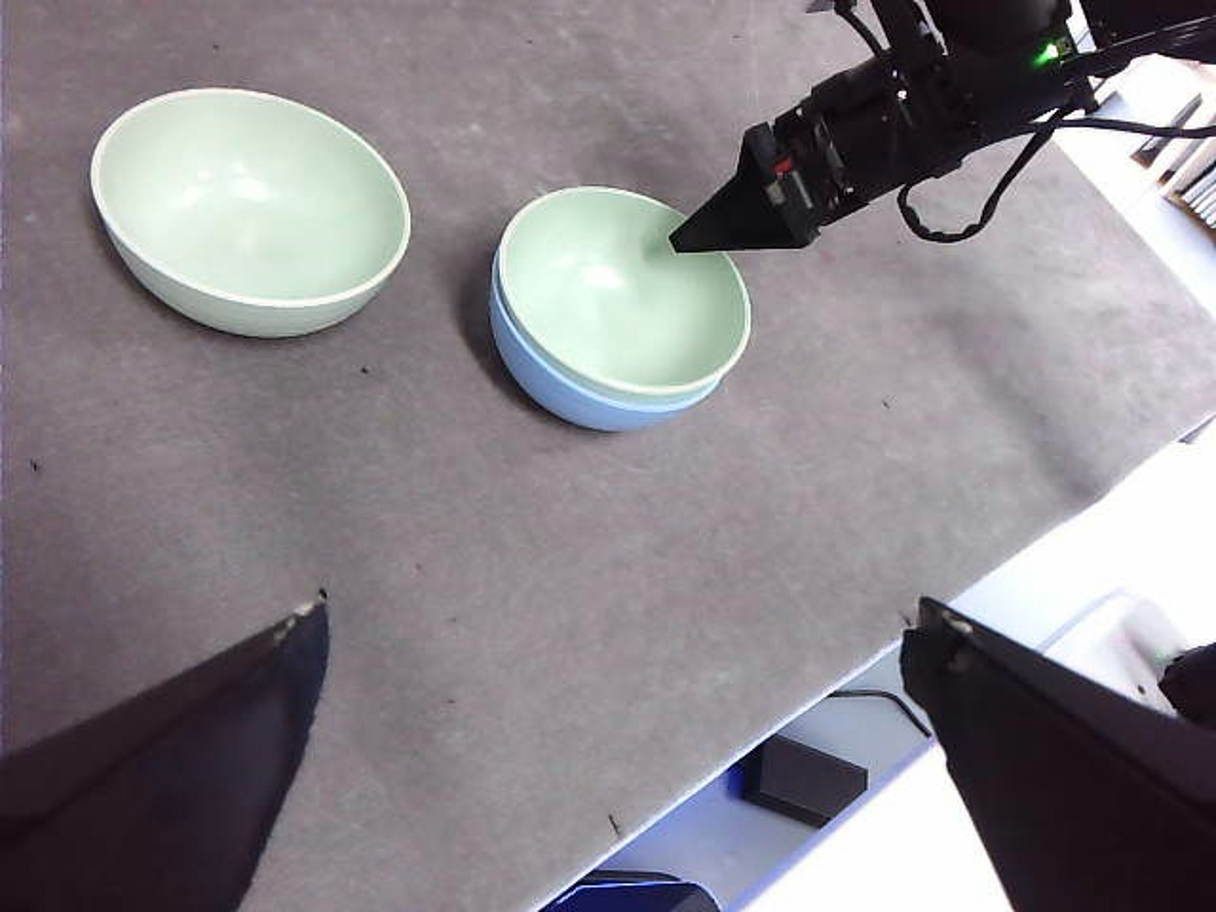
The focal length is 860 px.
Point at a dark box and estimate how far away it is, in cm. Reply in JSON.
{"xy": [810, 779], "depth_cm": 132.1}
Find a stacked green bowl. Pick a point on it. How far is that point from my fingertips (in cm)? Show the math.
Where the fingertips would meet: at (621, 631), depth ~ 13.3 cm
Stacked green bowl: at (620, 295), depth ~ 52.2 cm
Forward = object depth - fingertip depth = 52.2 - 13.3 = 38.9 cm
Right of the fingertips ~ -0.1 cm
Down from the fingertips ~ -12.5 cm
Total distance = sqrt(forward**2 + right**2 + down**2) = sqrt(38.9**2 + (-0.1)**2 + (-12.5)**2) = 40.9 cm
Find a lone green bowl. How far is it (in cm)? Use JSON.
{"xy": [247, 200], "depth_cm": 45.7}
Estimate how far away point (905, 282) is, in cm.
69.6
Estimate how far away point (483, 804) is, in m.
0.359
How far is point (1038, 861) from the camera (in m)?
0.101
